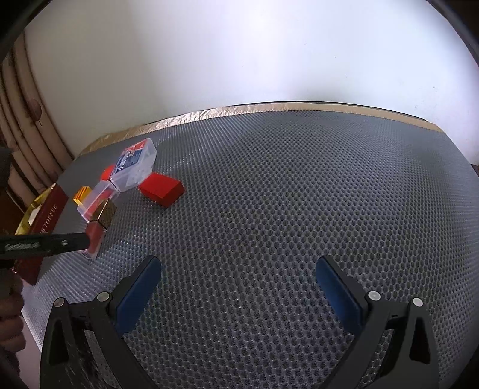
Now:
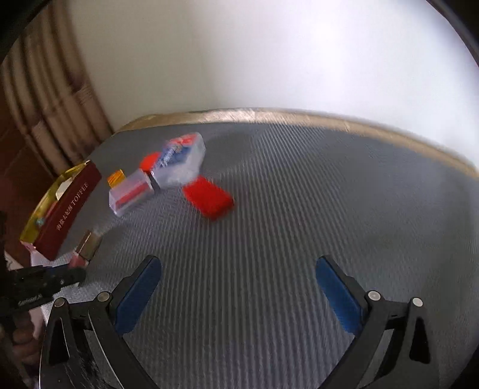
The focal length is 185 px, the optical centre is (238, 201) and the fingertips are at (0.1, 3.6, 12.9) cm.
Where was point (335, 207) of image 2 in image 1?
[282, 175]
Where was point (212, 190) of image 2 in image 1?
[164, 181]
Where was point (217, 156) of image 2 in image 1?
[167, 155]
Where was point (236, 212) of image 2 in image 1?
[186, 194]
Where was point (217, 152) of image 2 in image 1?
[167, 151]
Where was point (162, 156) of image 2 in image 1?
[117, 163]
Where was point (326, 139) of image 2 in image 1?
[264, 119]
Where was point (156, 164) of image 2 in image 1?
[113, 171]
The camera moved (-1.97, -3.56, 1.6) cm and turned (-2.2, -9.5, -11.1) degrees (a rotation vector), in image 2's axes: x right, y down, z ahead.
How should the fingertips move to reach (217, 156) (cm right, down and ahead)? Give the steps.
Match in image 1: (167, 155)
Lens distortion: too large to triangulate
Depth ≈ 28.4 cm
Right of the camera = (x - centre x) × depth / focal length = (217 - 238) × 28.4 / 185 = -3.2 cm
Down from the camera = (y - centre y) × depth / focal length = (156 - 201) × 28.4 / 185 = -6.9 cm
Offset = (right, down, depth) - fingertips = (-3.2, -6.9, 28.4) - (0.1, 3.6, 12.9) = (-3.3, -10.5, 15.5) cm
Between the fingers? no
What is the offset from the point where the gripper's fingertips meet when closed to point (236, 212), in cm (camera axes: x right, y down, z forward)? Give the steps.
Match in image 1: (186, 194)
Lens distortion: small
Corrected for the turn = (186, 194) rotated by (2.2, 9.5, 11.1) degrees = (221, 181)
Parallax in y = 181 - 212 = -31 px
Pixels from centre = 181 - 201 = -20 px
Depth = (focal length × move down - pixels from centre × move ahead) / parallax = (185 × (-3.56) - (-20) × 1.6) / (-31) = (-658.6 - (-32)) / (-31) = -626.6 / (-31) = 20.2 cm
Right of the camera = (x - centre x) × depth / focal length = (236 - 238) × 20.2 / 185 = -0.2 cm
Down from the camera = (y - centre y) × depth / focal length = (212 - 201) × 20.2 / 185 = 1.2 cm
Offset = (right, down, depth) - fingertips = (-0.2, 1.2, 20.2) - (0.1, 3.6, 12.9) = (-0.3, -2.4, 7.3) cm
Between the fingers? no
